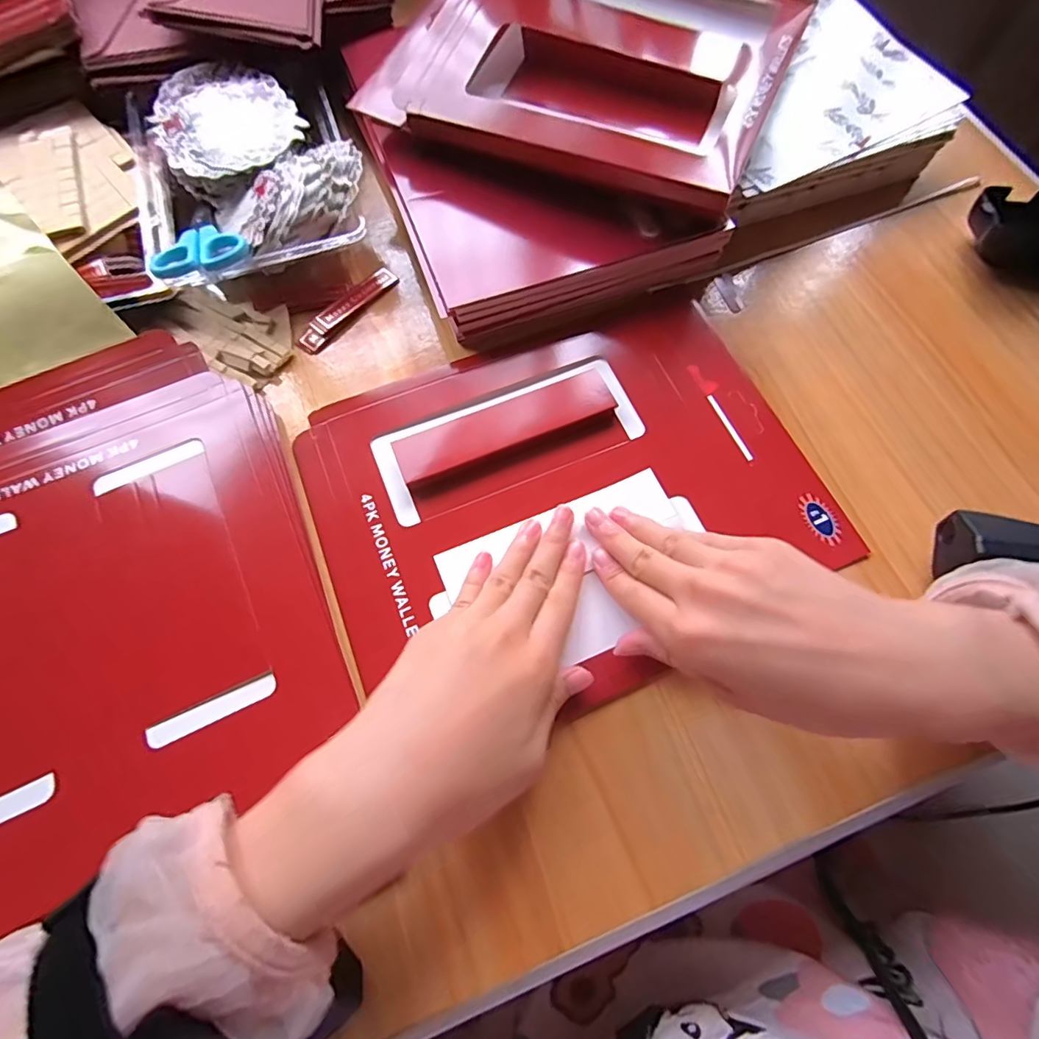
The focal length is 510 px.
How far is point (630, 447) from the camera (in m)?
0.264
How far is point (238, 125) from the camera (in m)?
0.310
